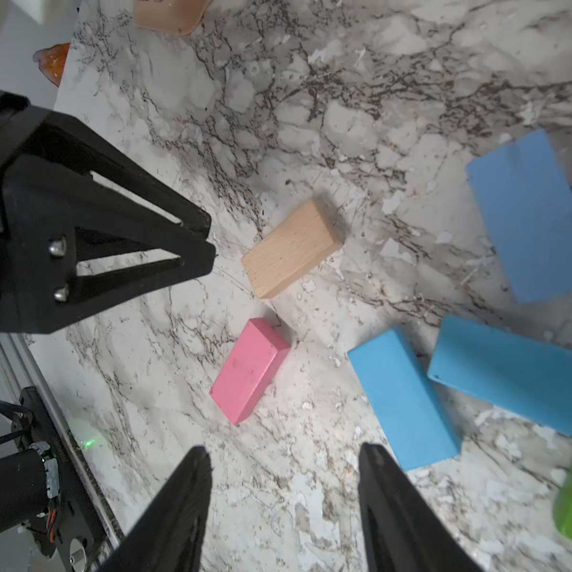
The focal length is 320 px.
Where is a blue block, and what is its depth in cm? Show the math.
Position in the image: (543, 241)
Edge pixels: (502, 146), (564, 292)
Size in pixels = sqrt((564 - 502)^2 + (292 - 146)^2) = 159 px
Physical size ≈ 6.0 cm
Distance from the camera = focal length * physical size / size in pixels = 320 * 6.0 / 159 = 12.1 cm
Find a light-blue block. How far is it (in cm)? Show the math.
Position in the image: (419, 430)
Edge pixels: (377, 416), (432, 387)
Size in pixels = sqrt((432 - 377)^2 + (416 - 387)^2) = 62 px
Physical size ≈ 2.9 cm
Distance from the camera = focal length * physical size / size in pixels = 320 * 2.9 / 62 = 15.0 cm
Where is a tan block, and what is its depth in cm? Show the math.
Position in the image: (298, 245)
Edge pixels: (249, 279), (327, 221)
Size in pixels = sqrt((327 - 249)^2 + (279 - 221)^2) = 97 px
Physical size ≈ 5.9 cm
Distance from the camera = focal length * physical size / size in pixels = 320 * 5.9 / 97 = 19.5 cm
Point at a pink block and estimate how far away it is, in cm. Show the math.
Position in the image: (260, 348)
Edge pixels: (222, 411), (273, 329)
Size in pixels = sqrt((273 - 222)^2 + (411 - 329)^2) = 97 px
Physical size ≈ 6.3 cm
Distance from the camera = focal length * physical size / size in pixels = 320 * 6.3 / 97 = 20.8 cm
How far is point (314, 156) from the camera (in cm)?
19.8
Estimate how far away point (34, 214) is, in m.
0.101
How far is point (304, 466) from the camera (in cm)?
19.6
